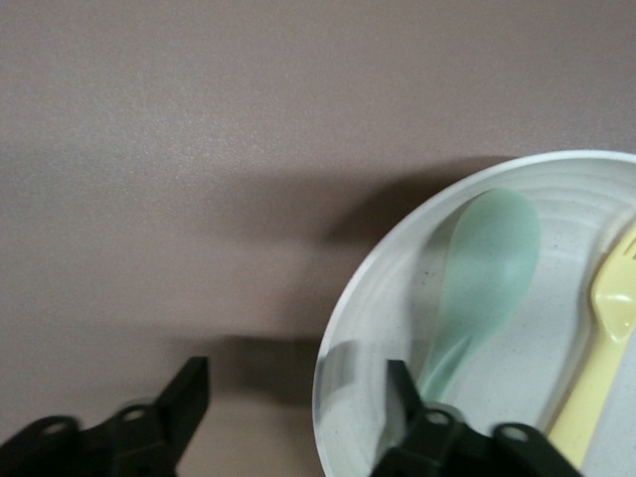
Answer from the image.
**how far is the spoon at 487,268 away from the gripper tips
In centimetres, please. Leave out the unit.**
9.5

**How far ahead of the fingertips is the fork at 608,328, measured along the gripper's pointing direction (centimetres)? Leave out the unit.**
1.0

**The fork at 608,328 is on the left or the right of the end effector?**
right

